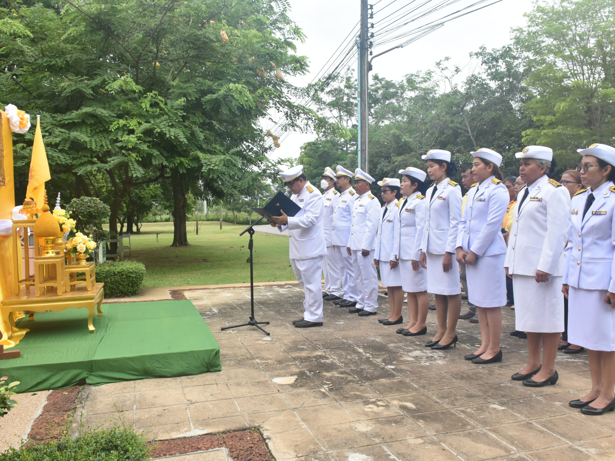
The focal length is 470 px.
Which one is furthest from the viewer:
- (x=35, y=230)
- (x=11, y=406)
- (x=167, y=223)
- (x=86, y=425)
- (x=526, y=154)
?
(x=167, y=223)

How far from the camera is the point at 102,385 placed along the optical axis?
3.89m

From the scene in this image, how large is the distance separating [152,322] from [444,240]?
3.36m

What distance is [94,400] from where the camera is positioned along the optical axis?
3579 millimetres

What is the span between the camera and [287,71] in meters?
16.8

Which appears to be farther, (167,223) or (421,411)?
(167,223)

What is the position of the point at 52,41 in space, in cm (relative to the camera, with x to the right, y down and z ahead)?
(-612, -452, 1113)

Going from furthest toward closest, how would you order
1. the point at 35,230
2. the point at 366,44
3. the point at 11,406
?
1. the point at 366,44
2. the point at 35,230
3. the point at 11,406

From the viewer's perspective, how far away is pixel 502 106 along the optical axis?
2398cm

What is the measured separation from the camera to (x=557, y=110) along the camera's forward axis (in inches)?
784

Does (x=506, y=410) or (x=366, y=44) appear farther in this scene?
(x=366, y=44)

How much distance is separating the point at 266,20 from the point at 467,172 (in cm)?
1102

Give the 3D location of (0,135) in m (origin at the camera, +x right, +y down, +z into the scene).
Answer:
(-3.35, -1.03, 5.04)

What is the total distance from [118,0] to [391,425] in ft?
36.7

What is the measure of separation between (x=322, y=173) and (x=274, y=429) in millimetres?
28693

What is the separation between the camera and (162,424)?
3155 mm

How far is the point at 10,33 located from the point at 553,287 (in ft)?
38.8

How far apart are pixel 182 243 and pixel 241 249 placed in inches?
110

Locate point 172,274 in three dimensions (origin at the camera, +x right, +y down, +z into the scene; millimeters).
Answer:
(-3483, 1127, 12013)

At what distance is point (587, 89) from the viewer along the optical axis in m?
19.7

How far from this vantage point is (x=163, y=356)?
4.08 meters

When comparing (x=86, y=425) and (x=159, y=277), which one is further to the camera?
(x=159, y=277)

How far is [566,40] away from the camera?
68.3ft
